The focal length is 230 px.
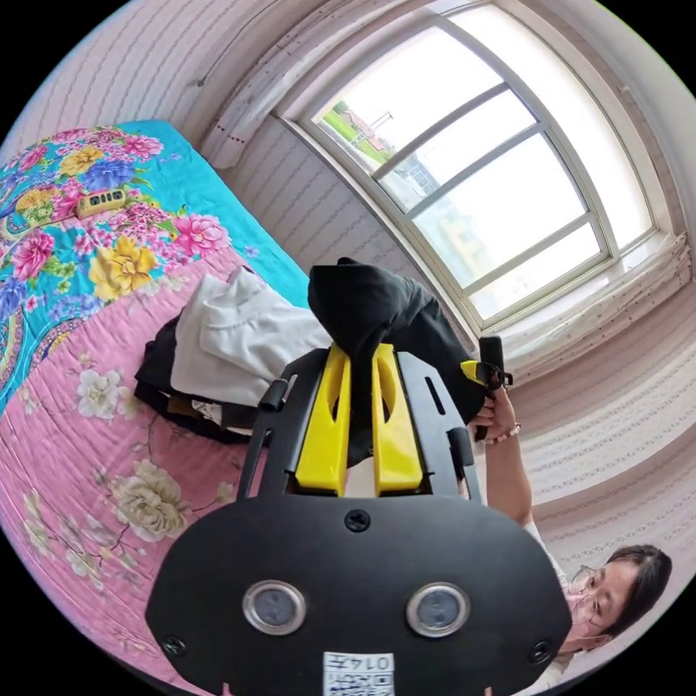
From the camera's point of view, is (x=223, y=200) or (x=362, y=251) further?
(x=362, y=251)

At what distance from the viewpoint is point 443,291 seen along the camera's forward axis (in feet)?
4.947

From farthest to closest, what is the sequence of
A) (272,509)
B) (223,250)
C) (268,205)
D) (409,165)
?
(268,205) → (409,165) → (223,250) → (272,509)

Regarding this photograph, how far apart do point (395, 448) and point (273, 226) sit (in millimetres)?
1958

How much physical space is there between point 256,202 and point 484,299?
197.5 cm

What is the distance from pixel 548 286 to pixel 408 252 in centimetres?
114.5

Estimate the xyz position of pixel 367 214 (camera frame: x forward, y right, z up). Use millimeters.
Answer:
(1369, 114, 873)

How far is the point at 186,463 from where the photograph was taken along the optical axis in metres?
0.445

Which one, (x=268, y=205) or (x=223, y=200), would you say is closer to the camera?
(x=223, y=200)

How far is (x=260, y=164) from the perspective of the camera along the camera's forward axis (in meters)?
1.365

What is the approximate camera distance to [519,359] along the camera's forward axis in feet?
4.457

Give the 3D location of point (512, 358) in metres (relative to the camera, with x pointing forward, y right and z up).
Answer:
(1.387, 1.163, -0.081)

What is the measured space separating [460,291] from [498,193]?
772 millimetres

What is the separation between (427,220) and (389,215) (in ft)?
0.886

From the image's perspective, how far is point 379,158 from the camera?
1.275 m

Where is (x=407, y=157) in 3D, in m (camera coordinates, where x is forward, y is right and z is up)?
(1.204, 0.375, 1.282)

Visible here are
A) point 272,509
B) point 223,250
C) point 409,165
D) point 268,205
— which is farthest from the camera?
point 268,205

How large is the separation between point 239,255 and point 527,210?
1745 mm

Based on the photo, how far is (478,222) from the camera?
1283 millimetres

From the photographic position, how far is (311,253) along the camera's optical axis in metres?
1.671

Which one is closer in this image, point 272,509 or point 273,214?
point 272,509

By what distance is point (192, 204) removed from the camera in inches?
29.98

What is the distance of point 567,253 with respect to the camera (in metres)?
1.088
